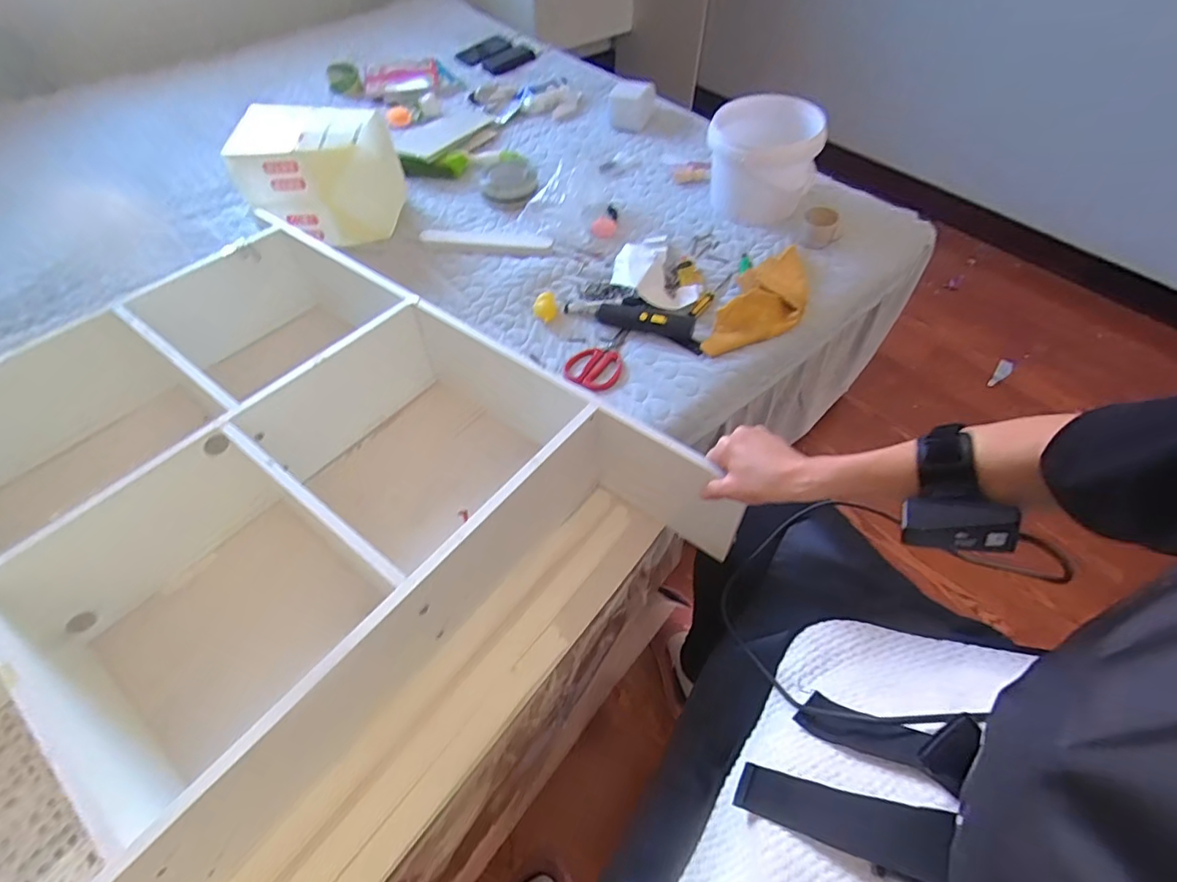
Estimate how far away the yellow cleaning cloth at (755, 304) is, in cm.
89.5
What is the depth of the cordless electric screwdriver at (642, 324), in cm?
88.7
